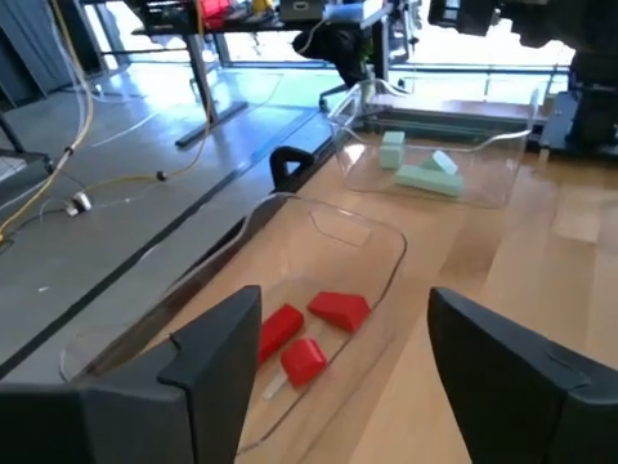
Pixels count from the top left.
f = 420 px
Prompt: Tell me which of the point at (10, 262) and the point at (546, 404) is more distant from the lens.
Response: The point at (10, 262).

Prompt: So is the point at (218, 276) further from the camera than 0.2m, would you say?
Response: Yes.

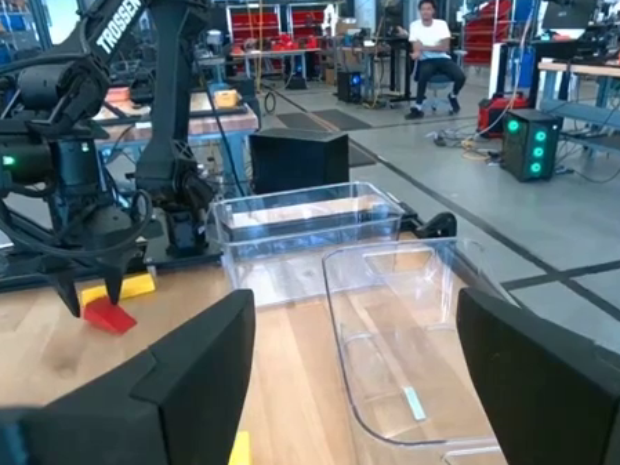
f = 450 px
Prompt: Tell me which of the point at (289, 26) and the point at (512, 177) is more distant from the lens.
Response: The point at (289, 26).

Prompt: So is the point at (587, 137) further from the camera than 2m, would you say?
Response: Yes.

